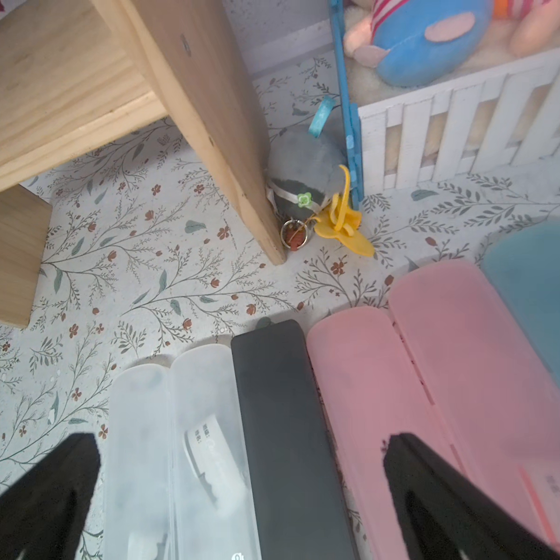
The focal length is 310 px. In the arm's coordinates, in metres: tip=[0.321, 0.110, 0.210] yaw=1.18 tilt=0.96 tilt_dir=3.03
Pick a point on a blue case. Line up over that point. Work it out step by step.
Blue case: at (558, 273)
Spot straight below the gripper: (329, 441)
Offset right in the picture ~ 0.186 m
Offset up in the picture ~ 0.111 m
Picture right, in the arm's axes = (cos(yaw), sin(yaw)) = (cos(1.18), sin(1.18)) = (0.381, 0.925)
Picture up, in the arm's axes = (-sin(yaw), cos(yaw)) = (-0.925, 0.381)
Move = offset right * picture right + offset up * picture up = 0.186 * (0.381, 0.925) + 0.111 * (-0.925, 0.381) = (-0.032, 0.214) m
Goal = tip + move = (0.321, 0.110) + (-0.032, 0.214) = (0.289, 0.324) m
Distance to move = sqrt((-0.032)**2 + 0.214**2) = 0.216 m
Lined up before moving (within 0.02 m)? 0.216 >= 0.02, so no
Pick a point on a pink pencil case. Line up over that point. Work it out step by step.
Pink pencil case: at (437, 370)
Spot straight below the gripper: (329, 441)
Offset right in the picture ~ 0.088 m
Offset up in the picture ~ 0.048 m
Picture right, in the arm's axes = (cos(yaw), sin(yaw)) = (cos(1.18), sin(1.18)) = (0.381, 0.925)
Picture up, in the arm's axes = (-sin(yaw), cos(yaw)) = (-0.925, 0.381)
Move = offset right * picture right + offset up * picture up = 0.088 * (0.381, 0.925) + 0.048 * (-0.925, 0.381) = (-0.011, 0.100) m
Goal = tip + move = (0.321, 0.110) + (-0.011, 0.100) = (0.310, 0.210) m
Distance to move = sqrt((-0.011)**2 + 0.100**2) = 0.101 m
Lined up before moving (within 0.02 m)? 0.101 >= 0.02, so no
